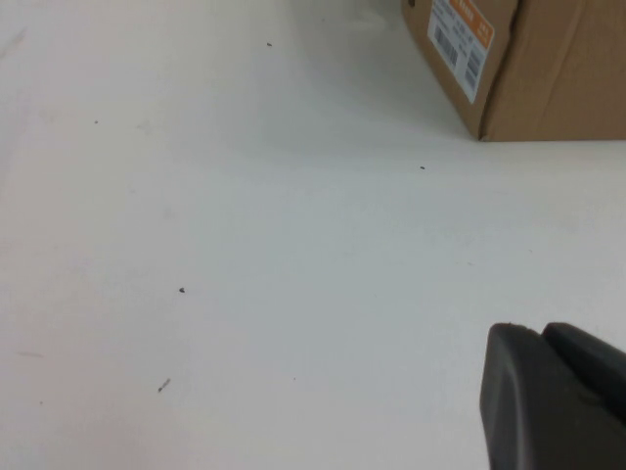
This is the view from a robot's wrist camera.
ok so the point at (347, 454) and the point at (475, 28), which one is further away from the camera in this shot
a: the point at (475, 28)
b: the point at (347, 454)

a

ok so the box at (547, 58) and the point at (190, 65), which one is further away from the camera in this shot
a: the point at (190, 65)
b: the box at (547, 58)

a

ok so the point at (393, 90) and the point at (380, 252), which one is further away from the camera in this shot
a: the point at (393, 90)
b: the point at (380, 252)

a

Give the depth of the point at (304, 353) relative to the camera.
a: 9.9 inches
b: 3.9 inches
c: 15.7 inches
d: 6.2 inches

a

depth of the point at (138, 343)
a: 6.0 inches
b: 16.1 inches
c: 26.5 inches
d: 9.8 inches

d

